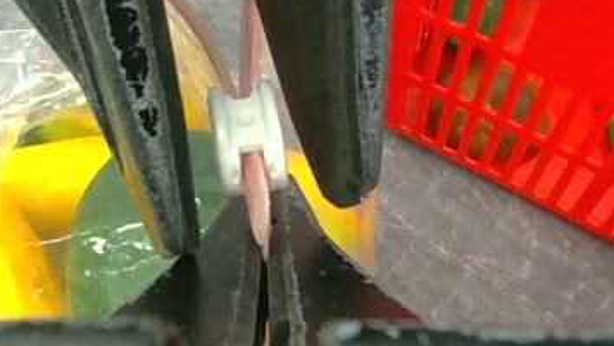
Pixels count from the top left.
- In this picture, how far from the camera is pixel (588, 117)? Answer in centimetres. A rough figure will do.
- 42 centimetres.
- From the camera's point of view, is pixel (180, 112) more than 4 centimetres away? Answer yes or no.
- Yes.
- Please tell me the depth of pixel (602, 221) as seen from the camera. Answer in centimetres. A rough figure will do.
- 43 centimetres.
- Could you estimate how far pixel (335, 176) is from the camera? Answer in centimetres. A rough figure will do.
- 11 centimetres.
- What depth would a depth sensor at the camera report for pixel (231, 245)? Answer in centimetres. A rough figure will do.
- 10 centimetres.
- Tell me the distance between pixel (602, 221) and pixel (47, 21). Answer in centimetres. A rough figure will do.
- 38 centimetres.
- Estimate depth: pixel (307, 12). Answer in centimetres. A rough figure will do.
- 10 centimetres.
